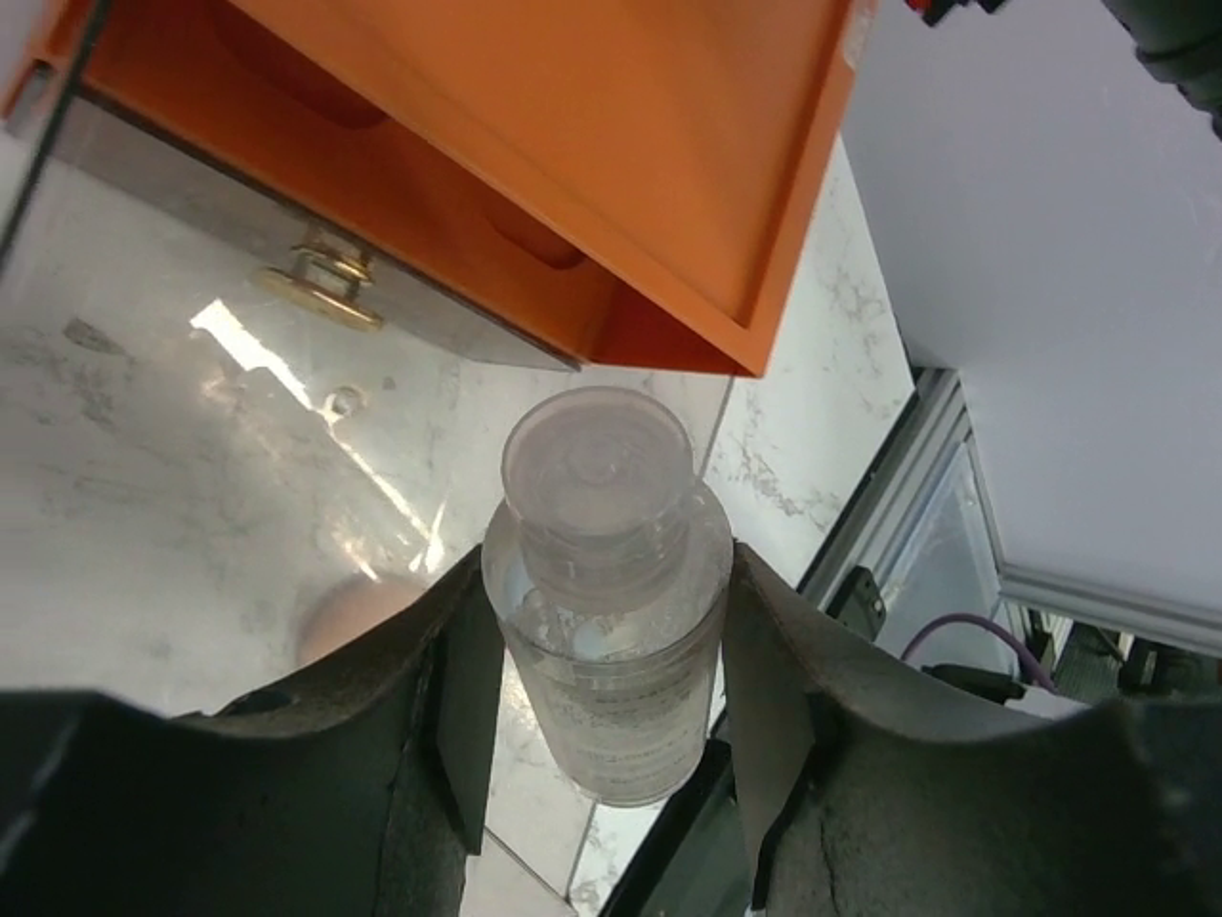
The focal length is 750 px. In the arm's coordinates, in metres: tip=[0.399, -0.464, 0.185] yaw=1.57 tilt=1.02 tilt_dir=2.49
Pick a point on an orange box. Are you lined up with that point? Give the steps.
Orange box: pixel (596, 167)
Going straight down, the gripper lands at: (295, 471)
Offset right in the image: about 0.013 m
Offset up in the image: about 0.079 m
Image right, in the arm's axes = (cos(yaw), sin(yaw)) = (cos(1.57), sin(1.57)) = (0.001, 1.000)
Image up, in the arm's axes = (-sin(yaw), cos(yaw)) = (-1.000, 0.001)
Move = offset right * image right + offset up * image up = 0.013 * (0.001, 1.000) + 0.079 * (-1.000, 0.001) = (-0.079, 0.013) m
Goal = tip + move = (0.399, -0.464) + (-0.079, 0.013) = (0.320, -0.451) m
Distance to move = sqrt((-0.079)^2 + 0.013^2) = 0.080 m
Lined up (within 0.02 m)? 0.080 >= 0.02, so no
